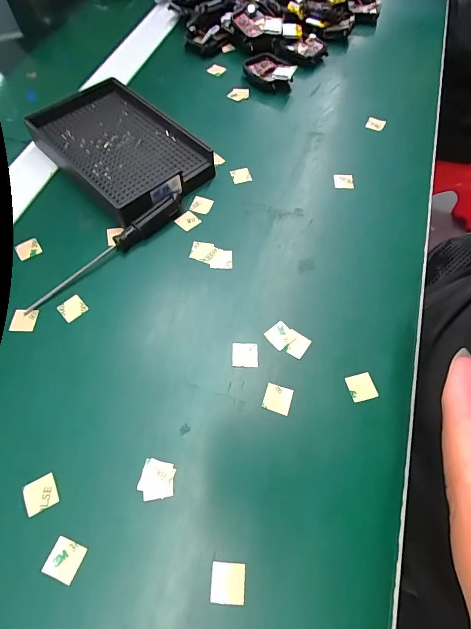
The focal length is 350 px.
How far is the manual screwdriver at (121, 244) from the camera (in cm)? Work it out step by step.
Edge pixels: (26, 315), (180, 197)
Actual size parallel to the image plane ≈ 13.5 cm
Size in the image = √((180 - 26)² + (315 - 197)²) = 194 px
Depth = focal length × actual size / size in the image = 350 × 13.5 / 194 = 24.4 cm
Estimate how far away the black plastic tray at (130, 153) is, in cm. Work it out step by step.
Edge pixels: (24, 120), (214, 175)
Actual size parallel to the image plane ≈ 16.1 cm
Size in the image = √((214 - 24)² + (175 - 120)²) = 198 px
Depth = focal length × actual size / size in the image = 350 × 16.1 / 198 = 28.5 cm
